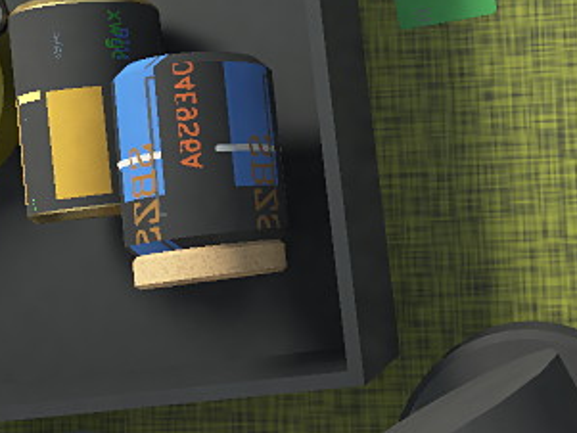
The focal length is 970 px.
Seen from the camera, of point (144, 87) and point (424, 211) the further one is point (424, 211).
From the viewpoint of this photo, the can near (75, 96) is 49.8 centimetres away.
The distance from the camera to point (79, 179) comes out to 49.9 centimetres.
